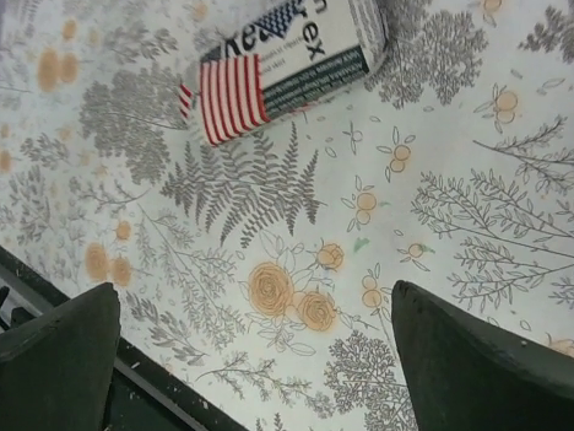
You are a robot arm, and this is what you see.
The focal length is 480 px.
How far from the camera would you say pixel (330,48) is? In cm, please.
Along the camera's viewing axis, pixel (330,48) is 27.7 cm out.
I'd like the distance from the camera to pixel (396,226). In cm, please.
The camera is separated from pixel (396,226) by 29.4 cm.
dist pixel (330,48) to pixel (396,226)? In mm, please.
The vector from pixel (330,48) to pixel (396,226) has a length of 111 mm.
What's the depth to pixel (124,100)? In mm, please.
Along the camera's viewing axis, pixel (124,100) is 437 mm out.
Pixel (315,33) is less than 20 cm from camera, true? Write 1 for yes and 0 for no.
0
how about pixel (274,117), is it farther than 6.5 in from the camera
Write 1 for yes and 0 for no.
1
